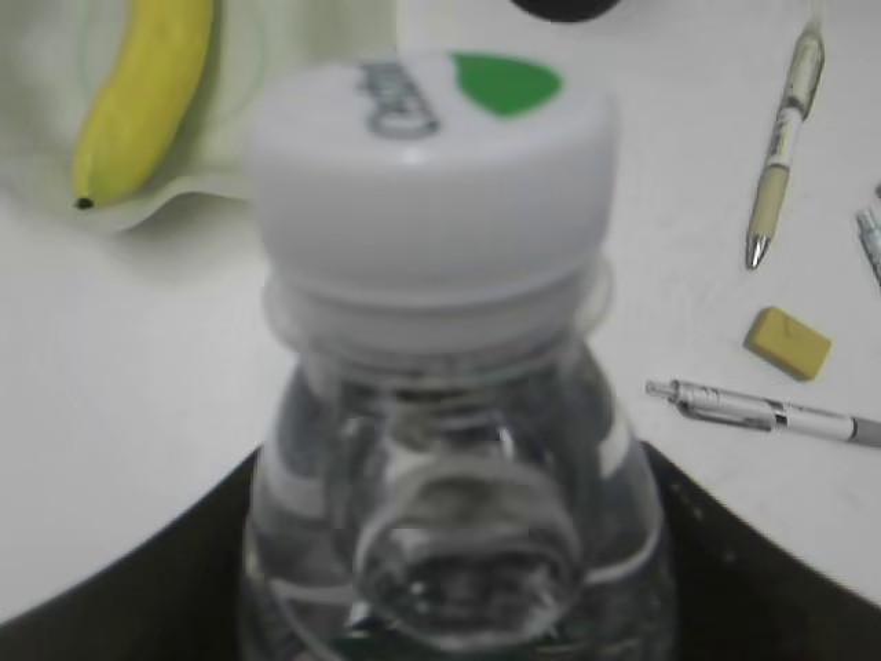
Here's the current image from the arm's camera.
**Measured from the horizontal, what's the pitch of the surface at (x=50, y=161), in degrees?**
51

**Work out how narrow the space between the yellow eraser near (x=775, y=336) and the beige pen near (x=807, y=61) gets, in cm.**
2.3

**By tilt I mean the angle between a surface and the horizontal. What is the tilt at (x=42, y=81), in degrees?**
27

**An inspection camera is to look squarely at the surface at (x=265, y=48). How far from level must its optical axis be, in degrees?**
88

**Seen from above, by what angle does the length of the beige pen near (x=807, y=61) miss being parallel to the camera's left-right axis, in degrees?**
70

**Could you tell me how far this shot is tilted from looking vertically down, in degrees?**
12

